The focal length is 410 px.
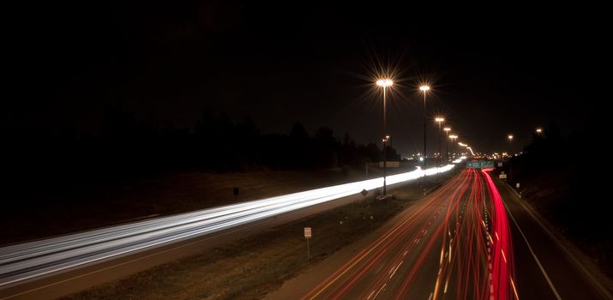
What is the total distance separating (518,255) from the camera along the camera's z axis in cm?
2016

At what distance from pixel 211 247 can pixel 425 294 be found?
12.5 metres

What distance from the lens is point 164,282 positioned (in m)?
16.8

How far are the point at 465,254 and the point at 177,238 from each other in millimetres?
15898

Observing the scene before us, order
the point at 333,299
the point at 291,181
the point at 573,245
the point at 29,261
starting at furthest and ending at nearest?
the point at 291,181 > the point at 573,245 > the point at 29,261 > the point at 333,299

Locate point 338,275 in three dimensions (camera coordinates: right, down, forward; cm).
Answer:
(130, 514, 1688)

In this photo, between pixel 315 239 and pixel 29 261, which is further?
pixel 315 239

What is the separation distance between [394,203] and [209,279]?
1158 inches

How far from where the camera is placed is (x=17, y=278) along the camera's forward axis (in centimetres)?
1612

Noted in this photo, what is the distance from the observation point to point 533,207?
39.8 metres

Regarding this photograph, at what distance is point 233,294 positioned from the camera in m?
15.1

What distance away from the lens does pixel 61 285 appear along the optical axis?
51.1 ft

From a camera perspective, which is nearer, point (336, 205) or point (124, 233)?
point (124, 233)

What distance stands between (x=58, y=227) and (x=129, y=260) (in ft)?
47.7

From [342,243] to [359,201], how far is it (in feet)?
70.4

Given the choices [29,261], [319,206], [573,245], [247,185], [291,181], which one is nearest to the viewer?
[29,261]

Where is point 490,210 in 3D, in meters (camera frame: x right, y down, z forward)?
(16.70, 5.48, 37.38)

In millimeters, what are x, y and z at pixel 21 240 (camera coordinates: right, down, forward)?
(-17764, 5628, 25672)

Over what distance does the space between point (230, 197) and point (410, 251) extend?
3280 centimetres

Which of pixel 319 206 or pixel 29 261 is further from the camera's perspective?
pixel 319 206

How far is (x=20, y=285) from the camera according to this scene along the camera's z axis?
15.3 metres

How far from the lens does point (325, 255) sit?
2094cm

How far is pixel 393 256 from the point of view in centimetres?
1977
